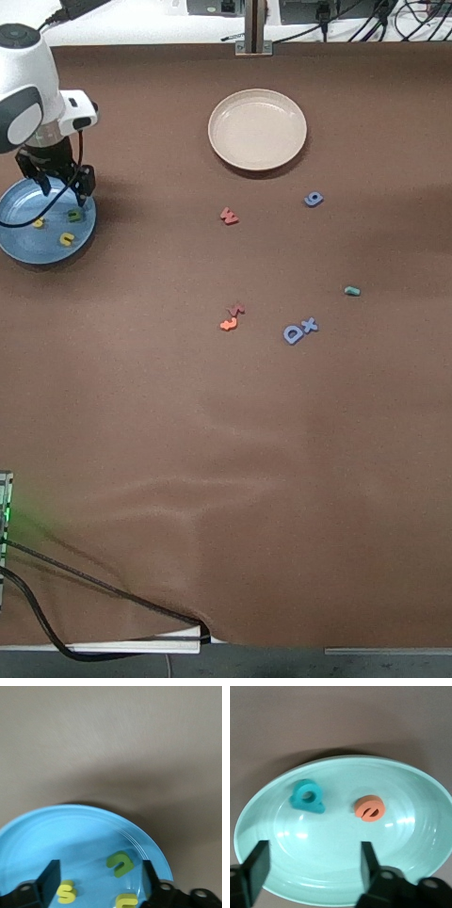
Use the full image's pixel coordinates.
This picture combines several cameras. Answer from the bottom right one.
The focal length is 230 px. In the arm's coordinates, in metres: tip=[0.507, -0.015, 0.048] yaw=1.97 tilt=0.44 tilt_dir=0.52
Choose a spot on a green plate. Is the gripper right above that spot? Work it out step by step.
Green plate: at (426, 803)
Going straight down, the gripper lands at: (315, 814)
Gap right in the picture ≈ 0.096 m
Gap up in the picture ≈ 0.004 m
Picture right, in the arm's axes = (cos(yaw), sin(yaw)) = (cos(1.97), sin(1.97)) = (-0.389, 0.921)
Picture up, in the arm's axes = (-sin(yaw), cos(yaw)) = (-0.921, -0.389)
Move = gap right × picture right + gap up × picture up = 0.096 × (-0.389, 0.921) + 0.004 × (-0.921, -0.389) = (-0.041, 0.087) m
Goal = tip + move = (0.507, -0.015) + (-0.041, 0.087) = (0.466, 0.072) m
Length of the move = √((-0.041)² + 0.087²) = 0.096 m
Lined up (within 0.02 m)? 0.096 ≥ 0.02, so no
